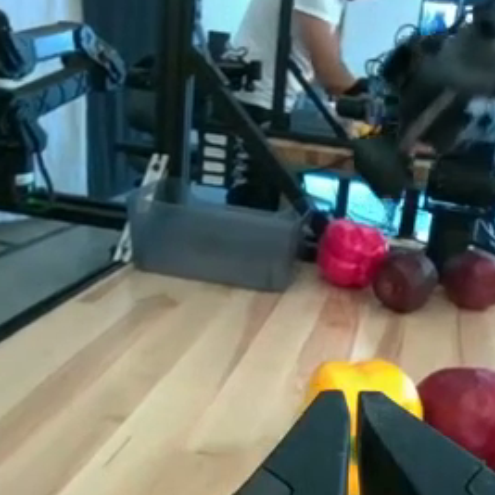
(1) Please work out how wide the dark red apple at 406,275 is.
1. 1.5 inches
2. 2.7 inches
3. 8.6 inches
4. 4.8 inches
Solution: 2
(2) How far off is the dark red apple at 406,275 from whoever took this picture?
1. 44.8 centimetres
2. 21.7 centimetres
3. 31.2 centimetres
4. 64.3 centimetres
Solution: 4
